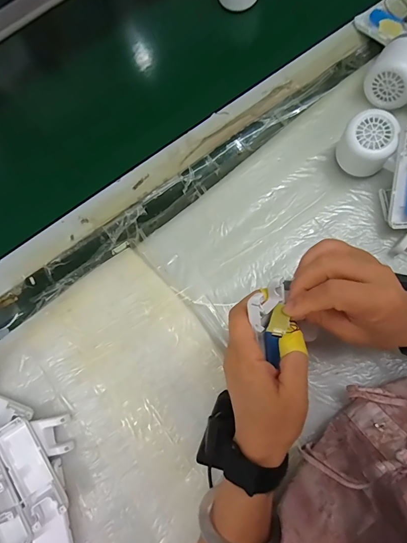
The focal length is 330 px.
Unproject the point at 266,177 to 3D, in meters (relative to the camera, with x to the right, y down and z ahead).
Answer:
(0.078, -0.115, 0.404)

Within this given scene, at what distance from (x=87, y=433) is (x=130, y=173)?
0.313 meters

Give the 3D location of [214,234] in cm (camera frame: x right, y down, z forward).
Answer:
(1.4, -4.4, 39.7)

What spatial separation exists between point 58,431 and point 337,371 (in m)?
0.311

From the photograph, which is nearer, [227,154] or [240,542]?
[240,542]

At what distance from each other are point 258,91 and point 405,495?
0.452 m

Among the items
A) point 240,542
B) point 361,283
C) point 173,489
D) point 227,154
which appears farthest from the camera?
point 227,154

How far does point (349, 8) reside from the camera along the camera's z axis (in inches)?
58.79

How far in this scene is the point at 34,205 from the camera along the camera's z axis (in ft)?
2.650

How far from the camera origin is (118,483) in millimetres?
335

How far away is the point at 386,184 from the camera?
373 mm

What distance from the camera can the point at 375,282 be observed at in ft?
0.761

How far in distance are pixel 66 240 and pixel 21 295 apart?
8.4 centimetres

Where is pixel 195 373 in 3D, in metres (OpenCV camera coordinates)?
(-0.009, 0.113, 0.355)

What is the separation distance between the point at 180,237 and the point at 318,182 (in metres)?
0.182

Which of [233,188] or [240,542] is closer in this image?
[240,542]

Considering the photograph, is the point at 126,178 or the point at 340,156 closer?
the point at 340,156

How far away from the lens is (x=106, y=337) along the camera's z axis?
1.224 ft

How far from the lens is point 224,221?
0.400 metres

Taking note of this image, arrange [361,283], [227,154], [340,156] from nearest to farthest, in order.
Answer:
1. [361,283]
2. [340,156]
3. [227,154]

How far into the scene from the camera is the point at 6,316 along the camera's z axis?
0.408 m

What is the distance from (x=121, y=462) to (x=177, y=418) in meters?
0.074

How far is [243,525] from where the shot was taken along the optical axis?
26.1cm
